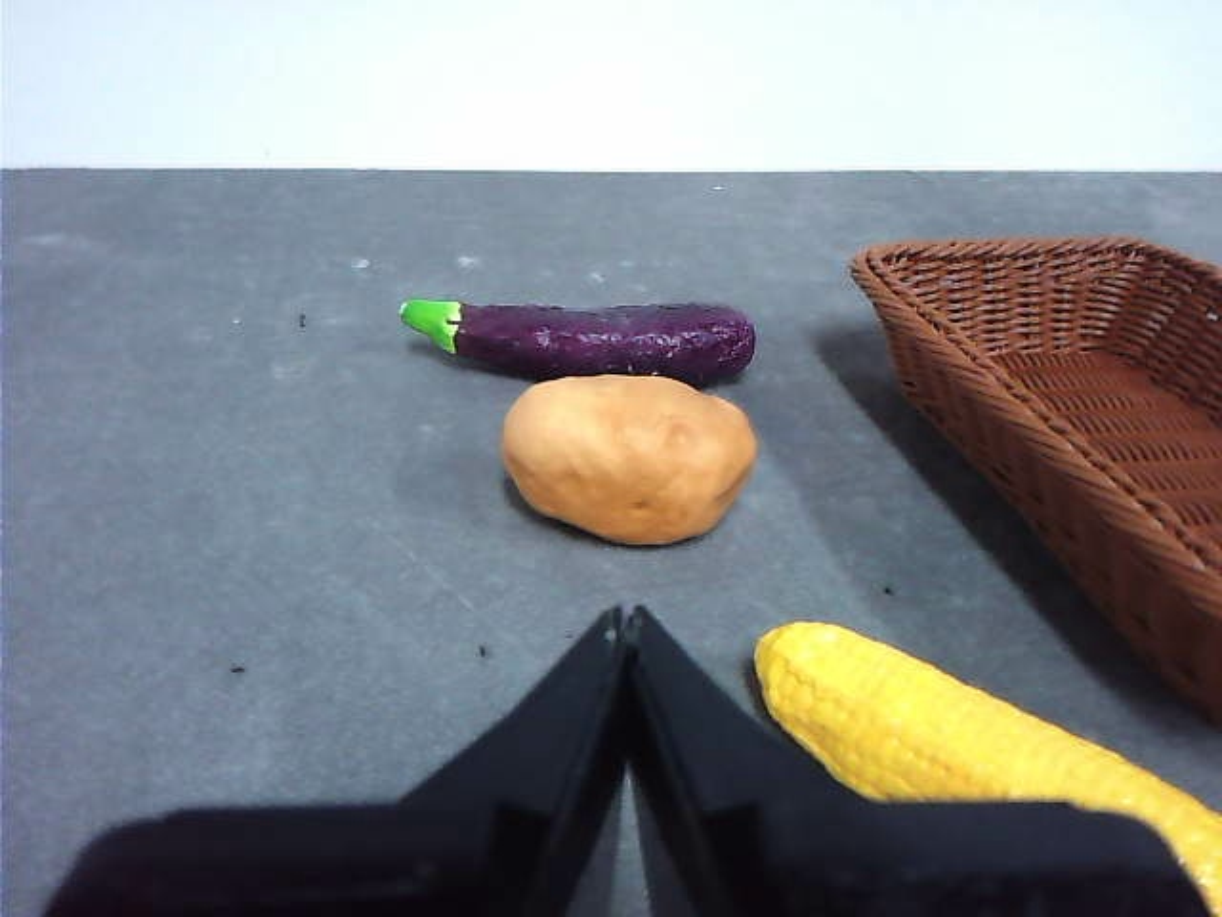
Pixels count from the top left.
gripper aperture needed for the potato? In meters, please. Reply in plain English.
roughly 0.061 m
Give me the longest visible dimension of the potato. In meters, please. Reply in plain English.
Somewhere around 0.091 m.
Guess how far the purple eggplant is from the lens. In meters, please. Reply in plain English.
I'd estimate 0.414 m.
